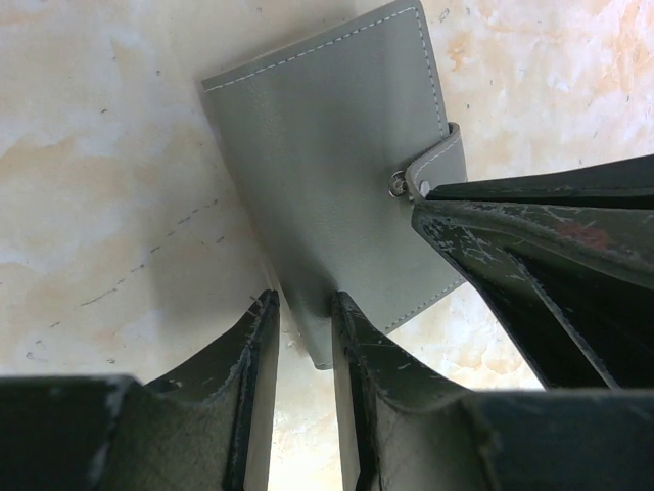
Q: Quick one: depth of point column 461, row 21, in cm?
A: Maybe 17.5 cm.
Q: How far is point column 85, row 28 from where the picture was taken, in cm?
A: I'd say 10.9 cm.
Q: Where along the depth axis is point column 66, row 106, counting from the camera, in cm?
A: About 10.9 cm from the camera.
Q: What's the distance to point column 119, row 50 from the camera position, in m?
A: About 0.114 m.
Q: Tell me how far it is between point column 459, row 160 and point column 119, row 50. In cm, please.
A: Approximately 11.0 cm.
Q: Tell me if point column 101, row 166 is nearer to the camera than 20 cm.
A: Yes
